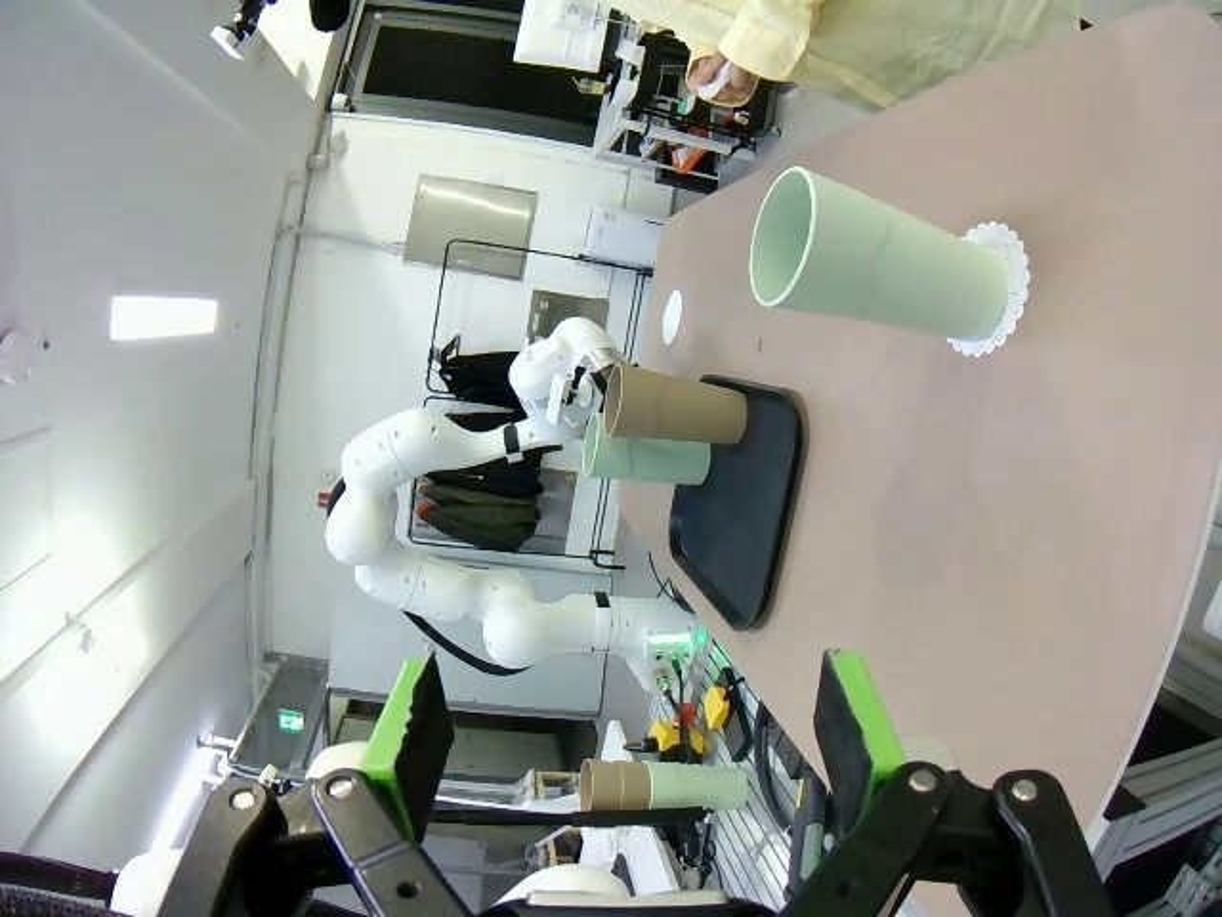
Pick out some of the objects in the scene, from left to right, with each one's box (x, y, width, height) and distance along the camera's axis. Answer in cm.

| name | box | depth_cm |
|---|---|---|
| green exit sign | [279, 709, 27, 25] | 428.4 |
| brown paper cup | [579, 758, 43, 54] | 91.9 |
| light green cup | [582, 415, 128, 70] | 87.9 |
| brown paper cup | [605, 365, 142, 80] | 76.5 |
| brown paper cup | [621, 762, 30, 48] | 94.0 |
| light green cup | [645, 762, 103, 48] | 94.8 |
| black tray | [670, 376, 134, 254] | 82.1 |
| light green cup | [748, 166, 260, 174] | 35.4 |
| white paper doily | [947, 222, 84, 135] | 40.6 |

